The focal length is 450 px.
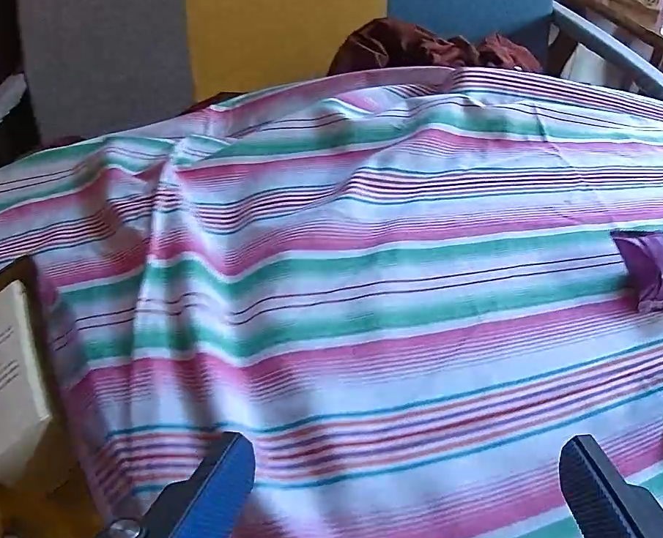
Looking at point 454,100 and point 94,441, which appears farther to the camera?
point 454,100

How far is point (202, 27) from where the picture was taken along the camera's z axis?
74.9 centimetres

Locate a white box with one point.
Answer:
[3,372]

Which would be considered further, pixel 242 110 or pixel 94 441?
pixel 242 110

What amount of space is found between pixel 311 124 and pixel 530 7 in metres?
0.734

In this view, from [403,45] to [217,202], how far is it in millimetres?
396

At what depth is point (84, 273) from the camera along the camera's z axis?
0.940 ft

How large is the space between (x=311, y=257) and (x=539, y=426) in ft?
0.539

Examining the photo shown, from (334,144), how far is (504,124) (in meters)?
0.154

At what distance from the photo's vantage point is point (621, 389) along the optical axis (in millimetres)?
208

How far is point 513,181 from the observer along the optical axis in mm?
334

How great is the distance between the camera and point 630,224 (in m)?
0.304

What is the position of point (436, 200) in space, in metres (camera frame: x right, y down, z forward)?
(0.075, -0.050, 0.317)

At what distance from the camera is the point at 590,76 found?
1237mm

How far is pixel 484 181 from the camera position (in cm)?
33.3

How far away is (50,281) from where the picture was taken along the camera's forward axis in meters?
0.285

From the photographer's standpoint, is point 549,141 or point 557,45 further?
point 557,45

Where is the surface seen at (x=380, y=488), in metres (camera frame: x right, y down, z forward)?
(0.020, 0.097, 0.182)
